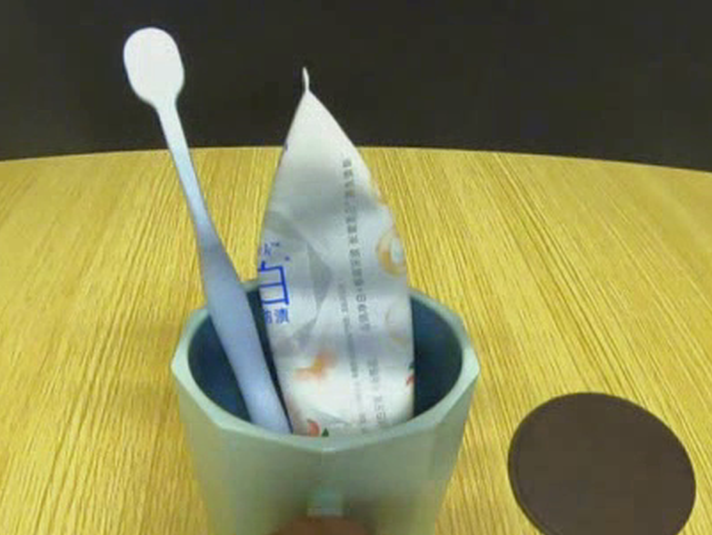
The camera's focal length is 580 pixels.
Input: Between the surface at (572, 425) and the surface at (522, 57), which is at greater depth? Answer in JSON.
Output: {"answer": "surface at (522, 57)"}
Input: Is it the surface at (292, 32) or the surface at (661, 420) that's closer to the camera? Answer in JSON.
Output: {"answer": "surface at (661, 420)"}
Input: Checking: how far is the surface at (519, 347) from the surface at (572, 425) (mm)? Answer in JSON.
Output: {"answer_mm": 57}
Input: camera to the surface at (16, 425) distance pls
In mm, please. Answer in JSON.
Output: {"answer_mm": 224}
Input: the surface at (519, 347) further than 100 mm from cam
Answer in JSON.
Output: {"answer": true}
